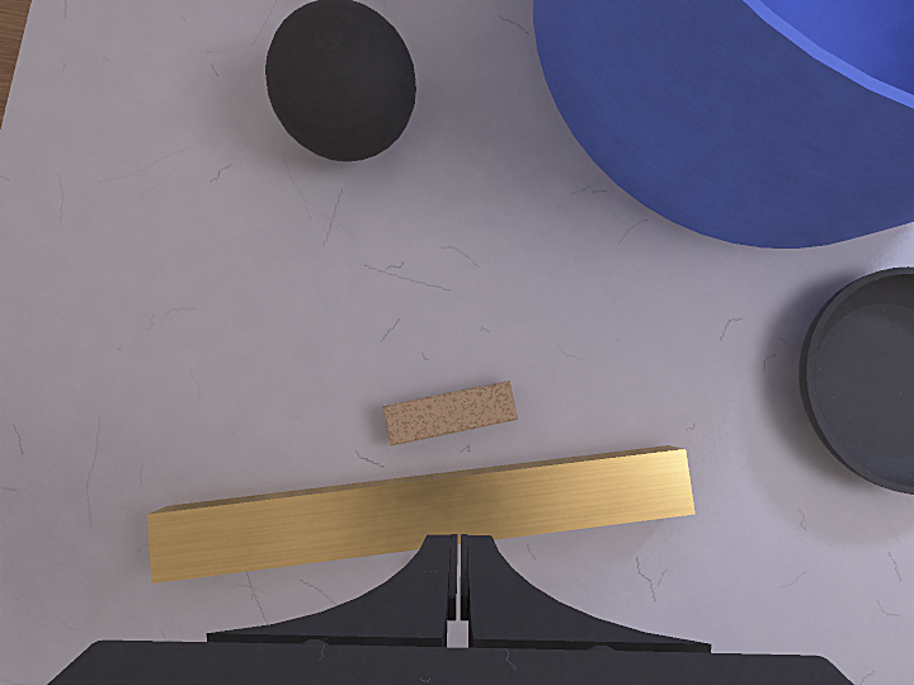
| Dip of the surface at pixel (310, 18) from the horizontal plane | 23 deg |
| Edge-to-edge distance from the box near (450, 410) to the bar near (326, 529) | 1.4 cm |
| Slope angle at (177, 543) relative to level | 0 deg |
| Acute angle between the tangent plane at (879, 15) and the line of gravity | 90 deg |
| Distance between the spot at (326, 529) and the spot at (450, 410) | 6.6 cm |
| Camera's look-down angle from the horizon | 84 deg |
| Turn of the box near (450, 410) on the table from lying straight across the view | 11 deg |
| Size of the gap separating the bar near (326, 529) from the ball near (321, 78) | 12.8 cm |
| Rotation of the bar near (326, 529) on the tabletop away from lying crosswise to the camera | 6 deg |
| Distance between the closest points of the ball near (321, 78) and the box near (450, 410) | 9.8 cm |
